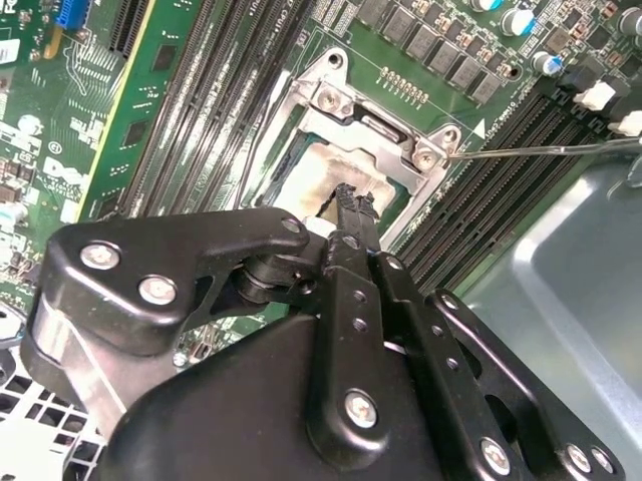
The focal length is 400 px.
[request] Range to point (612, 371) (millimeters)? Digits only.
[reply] 133
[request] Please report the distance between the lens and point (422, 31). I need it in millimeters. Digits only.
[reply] 136
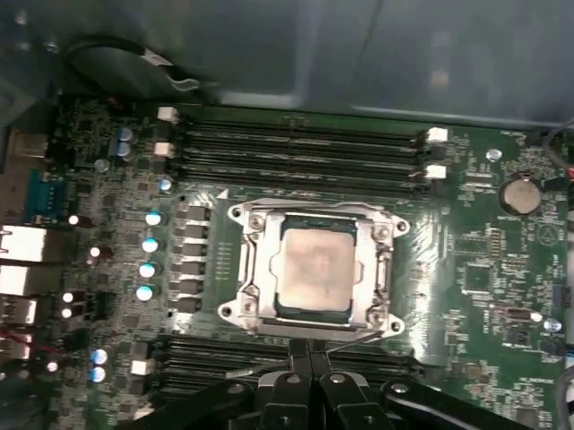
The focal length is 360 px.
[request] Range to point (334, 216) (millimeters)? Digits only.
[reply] 199
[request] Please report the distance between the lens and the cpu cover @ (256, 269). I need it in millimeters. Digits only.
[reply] 195
